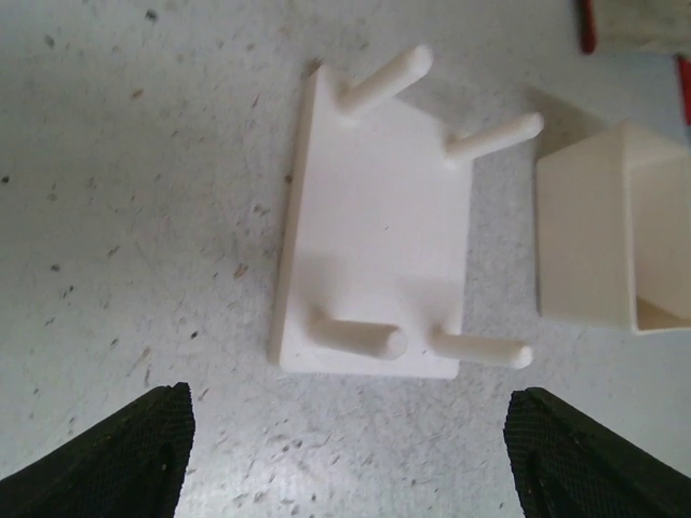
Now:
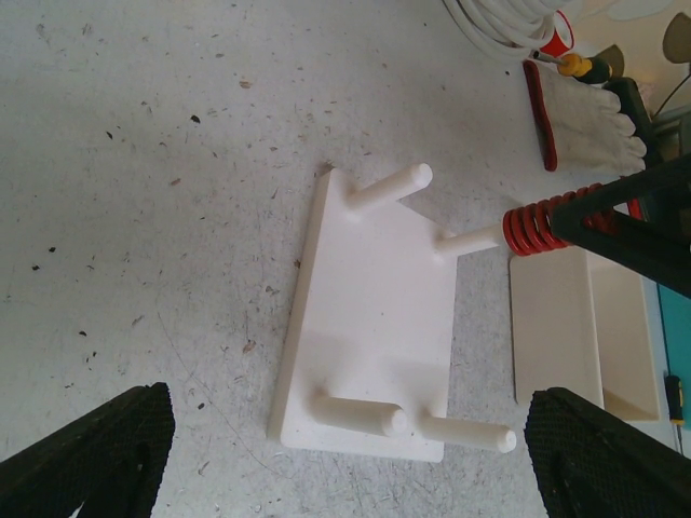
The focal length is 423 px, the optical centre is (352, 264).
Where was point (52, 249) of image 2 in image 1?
[5, 179]
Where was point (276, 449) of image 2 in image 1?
[279, 373]
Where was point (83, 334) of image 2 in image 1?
[56, 268]
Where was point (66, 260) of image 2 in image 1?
[23, 190]
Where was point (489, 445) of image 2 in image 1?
[503, 362]
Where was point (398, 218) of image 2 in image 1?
[402, 120]
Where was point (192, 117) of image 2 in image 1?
[147, 13]
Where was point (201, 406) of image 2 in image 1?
[194, 334]
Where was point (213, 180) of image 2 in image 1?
[181, 89]
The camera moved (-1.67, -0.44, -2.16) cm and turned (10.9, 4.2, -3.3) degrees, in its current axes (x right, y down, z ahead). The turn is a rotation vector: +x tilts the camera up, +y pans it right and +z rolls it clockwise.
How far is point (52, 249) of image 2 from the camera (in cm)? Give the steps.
Match in image 1: (5, 179)
Lens distortion: small
With the camera's turn undone = (5, 179) rotated by (-10.9, -4.2, 3.3) degrees = (-37, 236)
Shift in x = -37 - 52 = -89 px
Pixels from centre = -37 - 352 = -389 px
Depth = (focal length * move right - pixels from centre * move ahead) / shift = (423 * (-1.67) - (-389) * (-2.16)) / (-89) = (-706.41 - 840.24) / (-89) = -1546.65 / (-89) = 17.4 cm
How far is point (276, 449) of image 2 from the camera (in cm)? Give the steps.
Match in image 1: (279, 373)
Lens distortion: small
With the camera's turn undone = (279, 373) rotated by (-10.9, -4.2, 3.3) degrees = (231, 461)
Shift in x = 231 - 276 = -45 px
Pixels from centre = 231 - 352 = -121 px
Depth = (focal length * move right - pixels from centre * move ahead) / shift = (423 * (-1.67) - (-121) * (-2.16)) / (-45) = (-706.41 - 261.36) / (-45) = -967.77 / (-45) = 21.5 cm
